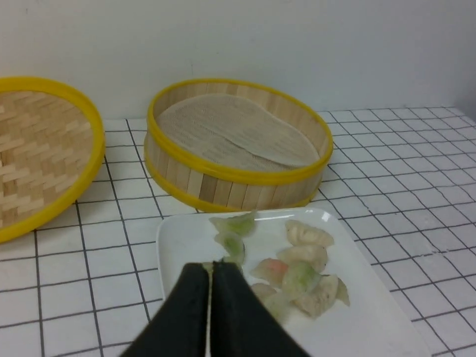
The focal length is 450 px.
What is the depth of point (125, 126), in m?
0.68
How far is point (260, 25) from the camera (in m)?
0.66
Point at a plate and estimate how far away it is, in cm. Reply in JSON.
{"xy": [369, 330], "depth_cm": 44.6}
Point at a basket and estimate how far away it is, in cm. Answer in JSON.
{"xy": [216, 187], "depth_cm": 53.1}
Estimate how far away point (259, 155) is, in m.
0.62
